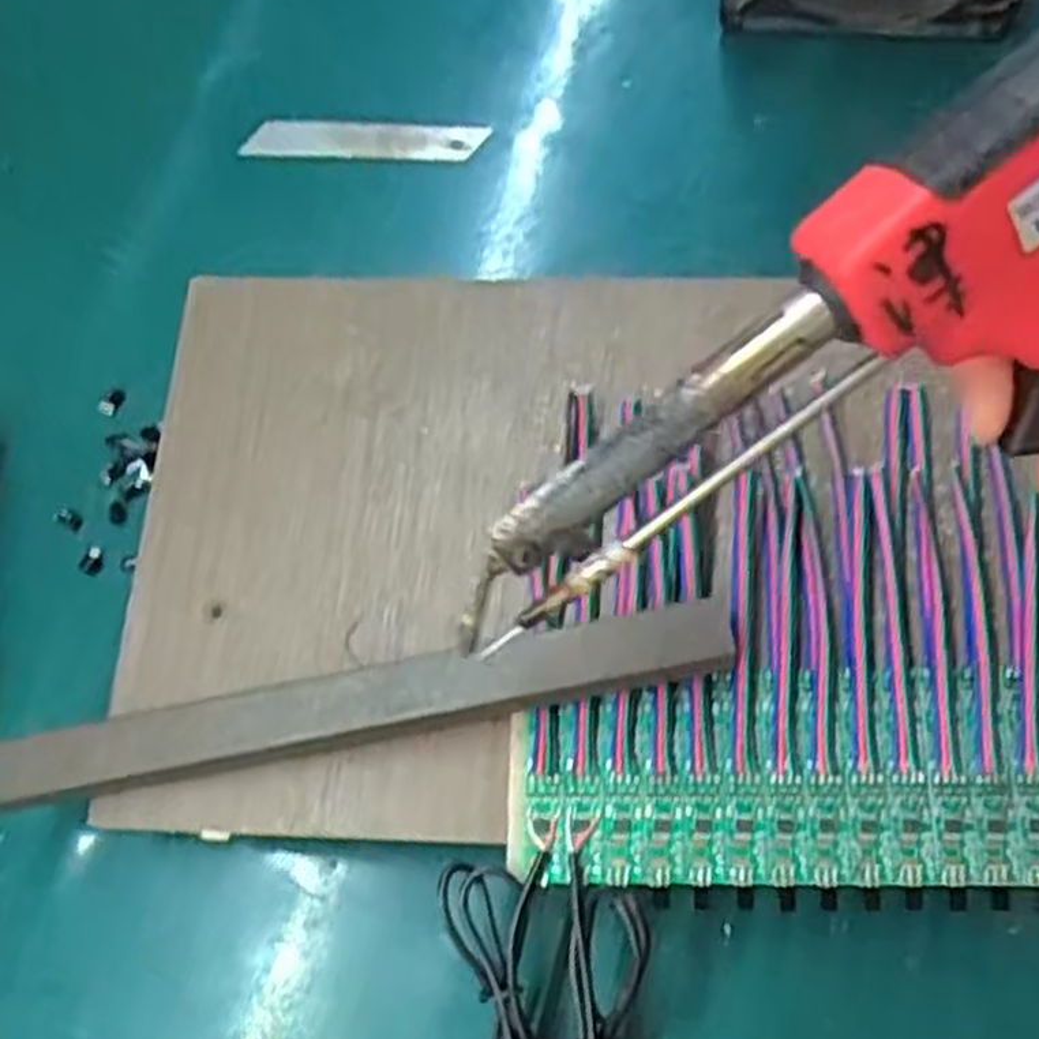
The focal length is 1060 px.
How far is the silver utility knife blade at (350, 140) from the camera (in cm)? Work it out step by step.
Edges: (246, 138), (483, 145)
True size: about 9.8 cm
Size in pixels = sqrt((483 - 246)^2 + (145 - 138)^2) = 237 px
Depth = focal length * true size / size in pixels = 1060 * 9.8 / 237 = 43.8 cm
